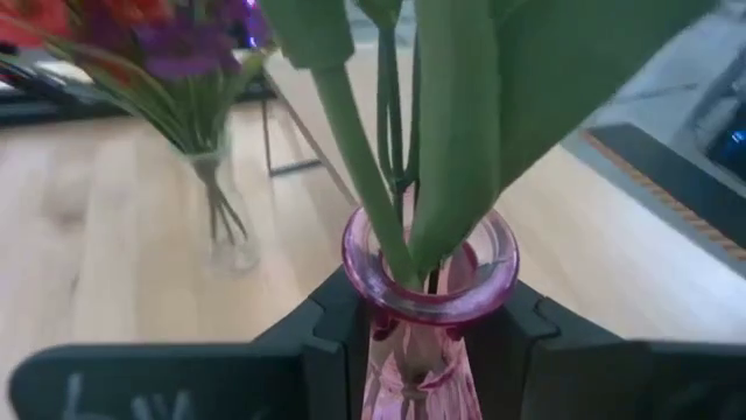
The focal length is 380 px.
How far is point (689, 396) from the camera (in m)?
0.035
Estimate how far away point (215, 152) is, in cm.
27.5
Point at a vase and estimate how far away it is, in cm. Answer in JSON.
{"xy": [226, 238], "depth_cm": 39.5}
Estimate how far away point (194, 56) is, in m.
0.197
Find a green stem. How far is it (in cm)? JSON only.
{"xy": [330, 77], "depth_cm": 6.2}
